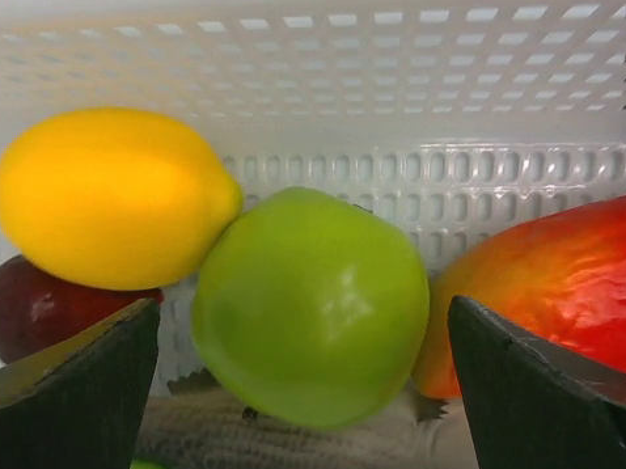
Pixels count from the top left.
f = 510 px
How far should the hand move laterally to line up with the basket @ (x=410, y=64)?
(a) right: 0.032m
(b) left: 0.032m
a
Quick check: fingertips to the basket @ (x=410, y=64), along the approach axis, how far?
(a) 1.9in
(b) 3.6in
a
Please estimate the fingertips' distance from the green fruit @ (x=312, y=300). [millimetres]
5mm
